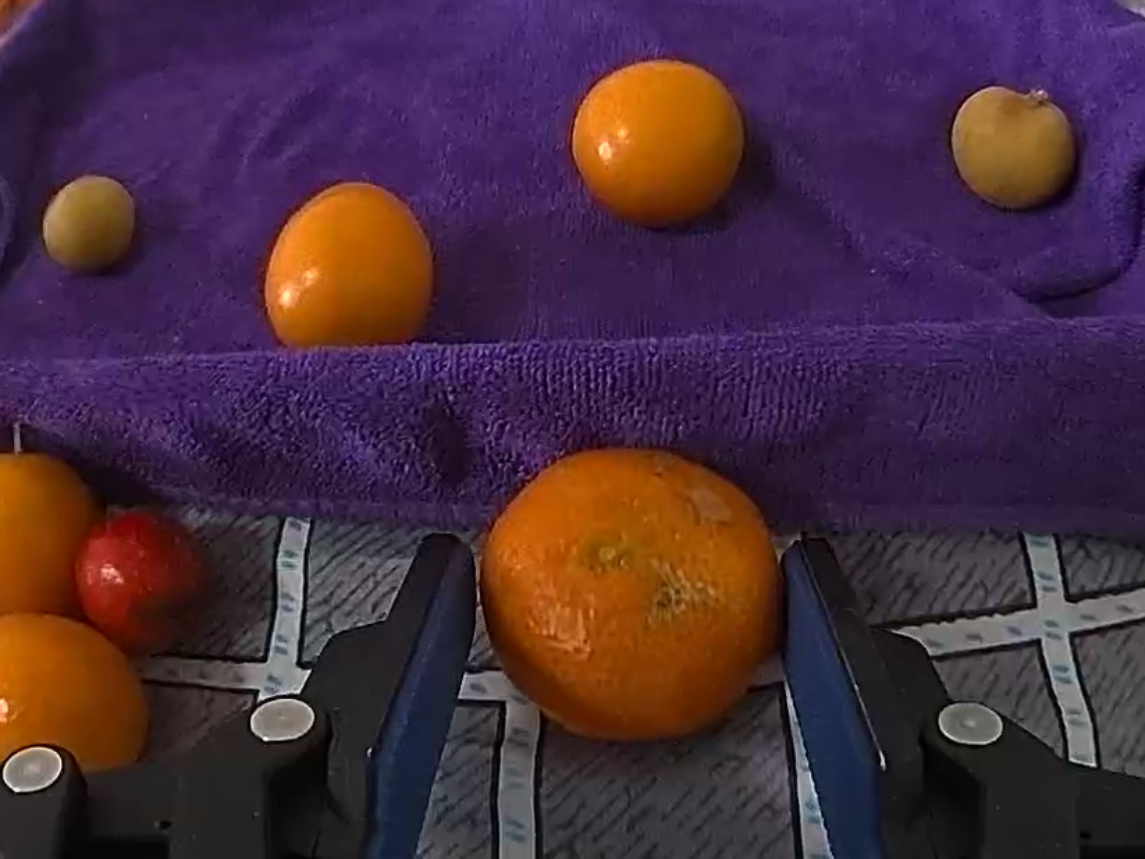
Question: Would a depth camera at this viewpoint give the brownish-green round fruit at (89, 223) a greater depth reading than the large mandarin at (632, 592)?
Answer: yes

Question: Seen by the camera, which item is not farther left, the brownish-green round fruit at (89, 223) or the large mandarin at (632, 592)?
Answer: the large mandarin

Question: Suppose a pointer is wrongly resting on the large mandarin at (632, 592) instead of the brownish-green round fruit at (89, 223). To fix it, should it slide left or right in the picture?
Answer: left

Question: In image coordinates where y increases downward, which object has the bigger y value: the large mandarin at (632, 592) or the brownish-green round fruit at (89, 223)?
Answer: the large mandarin

